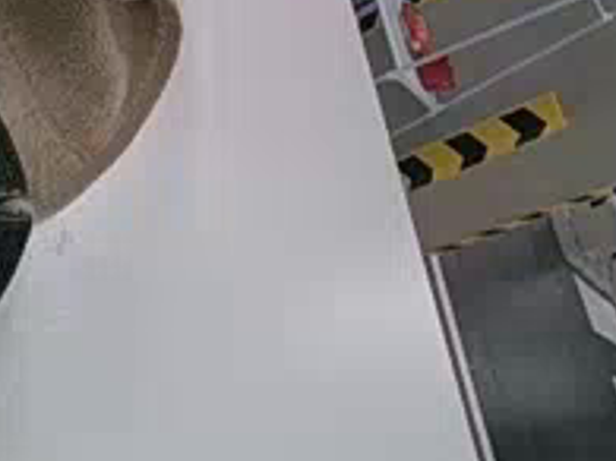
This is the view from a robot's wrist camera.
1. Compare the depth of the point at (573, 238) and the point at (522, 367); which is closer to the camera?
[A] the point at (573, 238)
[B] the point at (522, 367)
[B]
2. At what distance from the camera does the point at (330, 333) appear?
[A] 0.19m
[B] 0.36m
[B]
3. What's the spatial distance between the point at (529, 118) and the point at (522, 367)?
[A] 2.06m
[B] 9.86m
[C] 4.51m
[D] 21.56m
[A]
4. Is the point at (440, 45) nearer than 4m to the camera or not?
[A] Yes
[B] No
[A]
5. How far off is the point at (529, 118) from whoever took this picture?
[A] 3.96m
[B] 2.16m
[B]
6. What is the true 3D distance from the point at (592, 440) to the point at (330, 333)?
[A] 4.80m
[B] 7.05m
[A]
